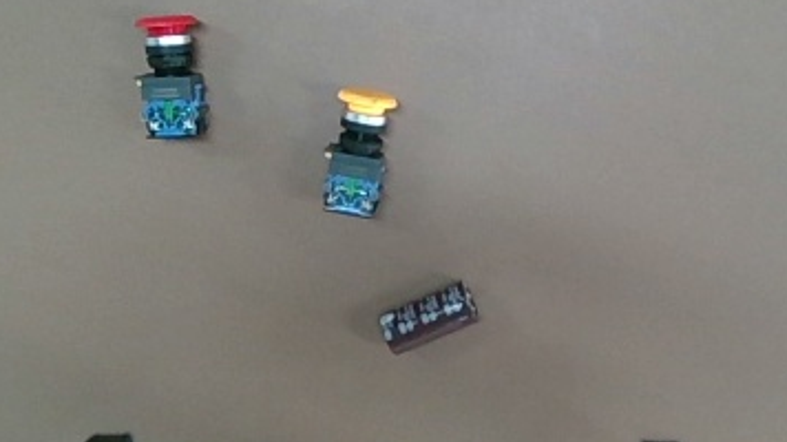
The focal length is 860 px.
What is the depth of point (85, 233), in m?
0.590
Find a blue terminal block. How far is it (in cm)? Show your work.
Position in the image: (354, 175)
Edge pixels: (347, 215), (367, 91)
Apparent size = √((367 − 347)² + (215 − 91)²) = 126 px
Physical size ≈ 8.2 cm
Depth = focal length × physical size ÷ apparent size = 860 × 8.2 ÷ 126 = 56.0 cm
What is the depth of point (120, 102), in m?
0.578
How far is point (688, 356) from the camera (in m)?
0.596
